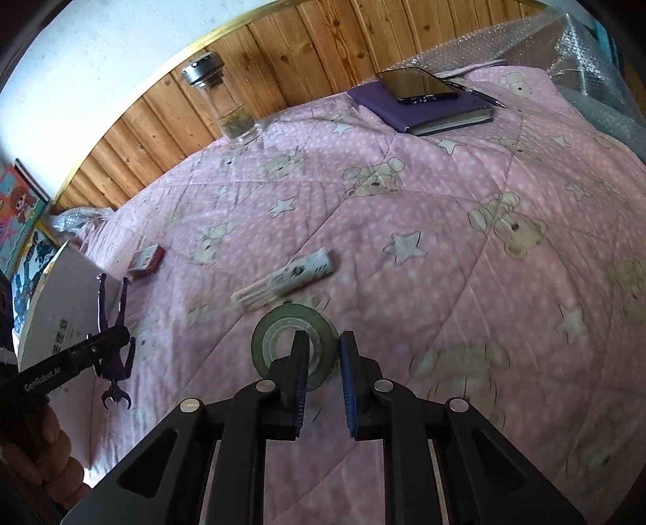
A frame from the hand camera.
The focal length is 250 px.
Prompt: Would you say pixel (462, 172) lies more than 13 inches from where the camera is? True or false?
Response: false

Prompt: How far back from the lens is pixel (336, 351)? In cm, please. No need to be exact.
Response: about 12 centimetres

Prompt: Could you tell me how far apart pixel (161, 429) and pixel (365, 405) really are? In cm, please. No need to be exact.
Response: about 7 centimetres

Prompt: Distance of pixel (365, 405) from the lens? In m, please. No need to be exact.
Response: about 0.07 metres

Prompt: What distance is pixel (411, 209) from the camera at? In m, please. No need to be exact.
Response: about 0.18 metres

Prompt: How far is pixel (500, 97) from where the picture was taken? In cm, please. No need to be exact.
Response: about 23 centimetres

